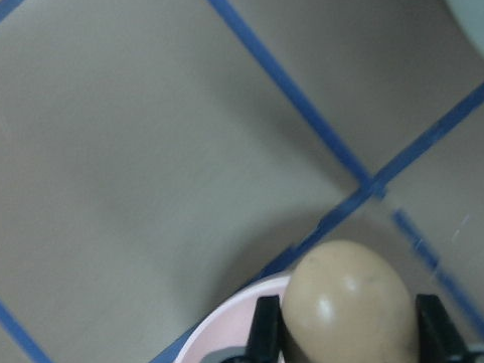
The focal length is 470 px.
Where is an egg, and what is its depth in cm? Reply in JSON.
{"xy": [349, 307], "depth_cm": 13.6}
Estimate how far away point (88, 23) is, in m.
0.295
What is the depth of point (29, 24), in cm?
29.4
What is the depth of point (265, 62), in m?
0.297
